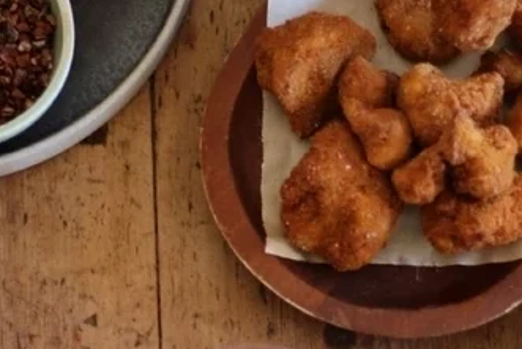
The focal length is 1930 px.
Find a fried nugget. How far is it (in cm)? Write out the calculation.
Position in the image: (338, 201)
Endpoints: (322, 128), (352, 269)
Apparent size = sqrt((352 - 322)^2 + (269 - 128)^2) = 144 px
Physical size: about 6.3 cm
Depth = focal length * physical size / apparent size = 1930 * 6.3 / 144 = 84.4 cm
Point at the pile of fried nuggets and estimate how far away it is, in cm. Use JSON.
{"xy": [436, 109], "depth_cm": 84.1}
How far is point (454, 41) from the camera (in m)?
0.858
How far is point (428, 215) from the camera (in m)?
0.850
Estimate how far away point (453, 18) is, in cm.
85.4
